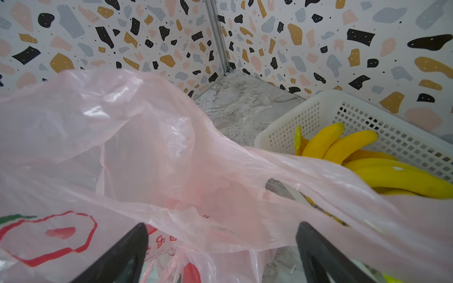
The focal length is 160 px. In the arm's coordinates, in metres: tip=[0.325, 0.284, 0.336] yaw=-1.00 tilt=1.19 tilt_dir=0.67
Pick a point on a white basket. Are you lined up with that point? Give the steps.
White basket: at (306, 123)
Going straight down, the gripper lands at: (259, 269)
Offset right in the image ≈ 0.169 m
Offset up in the image ≈ 0.291 m
Image right, in the arm's axes = (cos(yaw), sin(yaw)) = (cos(-1.00), sin(-1.00)) = (0.540, -0.841)
Image up, in the arm's axes = (-sin(yaw), cos(yaw)) = (0.841, 0.540)
Move = offset right × image right + offset up × image up = 0.169 × (0.540, -0.841) + 0.291 × (0.841, 0.540) = (0.336, 0.015) m
New position = tip + move = (0.325, 0.284) + (0.336, 0.015) = (0.661, 0.299) m
Length of the move = √(0.336² + 0.015²) = 0.336 m
Lined up (within 0.02 m)? 0.336 ≥ 0.02, so no
